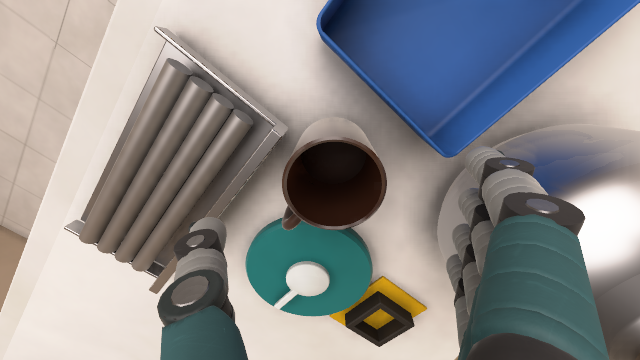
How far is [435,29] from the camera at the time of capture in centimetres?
22.2

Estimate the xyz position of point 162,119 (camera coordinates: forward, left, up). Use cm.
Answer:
(23.9, 15.4, 5.9)

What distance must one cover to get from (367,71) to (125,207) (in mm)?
305

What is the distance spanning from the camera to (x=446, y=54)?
0.23 metres

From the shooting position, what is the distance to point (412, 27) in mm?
222

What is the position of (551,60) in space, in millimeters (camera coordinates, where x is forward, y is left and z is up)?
(191, -181, 93)

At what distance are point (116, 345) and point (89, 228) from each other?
32.7 centimetres

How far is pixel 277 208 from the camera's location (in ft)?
1.04

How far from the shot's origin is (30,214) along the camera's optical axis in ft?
4.76

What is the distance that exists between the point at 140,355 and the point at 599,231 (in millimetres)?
687

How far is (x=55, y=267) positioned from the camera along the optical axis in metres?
0.38

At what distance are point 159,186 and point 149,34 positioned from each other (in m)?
0.15

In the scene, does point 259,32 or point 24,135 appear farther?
point 24,135

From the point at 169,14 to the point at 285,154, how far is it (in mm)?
170

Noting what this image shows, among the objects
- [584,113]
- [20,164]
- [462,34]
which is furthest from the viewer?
[20,164]

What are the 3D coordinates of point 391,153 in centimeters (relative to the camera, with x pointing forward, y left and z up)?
(27.7, -8.1, 3.0)

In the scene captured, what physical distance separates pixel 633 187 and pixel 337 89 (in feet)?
0.72

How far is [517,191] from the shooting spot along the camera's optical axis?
3.06 inches

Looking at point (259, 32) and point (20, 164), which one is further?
point (20, 164)

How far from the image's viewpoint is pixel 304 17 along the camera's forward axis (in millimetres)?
225

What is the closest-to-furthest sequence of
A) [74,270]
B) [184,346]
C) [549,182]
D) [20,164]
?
[184,346] < [549,182] < [74,270] < [20,164]

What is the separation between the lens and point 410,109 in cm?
25.3
